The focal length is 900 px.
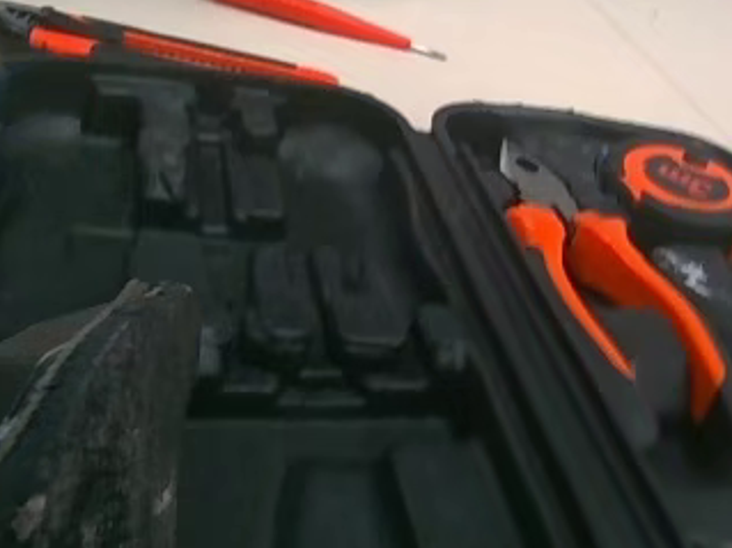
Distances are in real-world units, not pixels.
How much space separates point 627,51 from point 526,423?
1.288 ft

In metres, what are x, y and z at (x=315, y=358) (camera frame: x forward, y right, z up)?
(0.228, -0.012, -0.021)

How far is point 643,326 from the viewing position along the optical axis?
10.00 inches

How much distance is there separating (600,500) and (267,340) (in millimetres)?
87

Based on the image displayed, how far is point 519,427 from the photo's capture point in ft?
0.68

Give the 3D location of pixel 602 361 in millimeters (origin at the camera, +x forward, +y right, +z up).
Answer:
(236, 63, -23)

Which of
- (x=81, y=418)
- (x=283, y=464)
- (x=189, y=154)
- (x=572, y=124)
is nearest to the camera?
(x=81, y=418)

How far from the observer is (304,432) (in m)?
0.21

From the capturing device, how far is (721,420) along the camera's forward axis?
8.92 inches

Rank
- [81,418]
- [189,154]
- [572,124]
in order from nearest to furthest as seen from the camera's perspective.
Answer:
[81,418] < [189,154] < [572,124]

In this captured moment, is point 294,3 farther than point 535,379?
Yes

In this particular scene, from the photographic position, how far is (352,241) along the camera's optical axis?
0.27 metres

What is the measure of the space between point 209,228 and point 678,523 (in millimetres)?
152

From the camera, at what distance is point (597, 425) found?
0.701ft

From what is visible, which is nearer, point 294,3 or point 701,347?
point 701,347

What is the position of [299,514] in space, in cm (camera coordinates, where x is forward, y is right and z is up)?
(19.4, -1.4, -5.0)

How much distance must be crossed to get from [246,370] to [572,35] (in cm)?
39.2

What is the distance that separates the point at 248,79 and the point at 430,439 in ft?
0.56

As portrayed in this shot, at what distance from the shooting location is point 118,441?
77 millimetres

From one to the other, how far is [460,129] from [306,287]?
123 mm

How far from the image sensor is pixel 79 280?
0.24 meters

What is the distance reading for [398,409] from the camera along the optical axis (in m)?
0.22

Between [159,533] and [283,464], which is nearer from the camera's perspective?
[159,533]
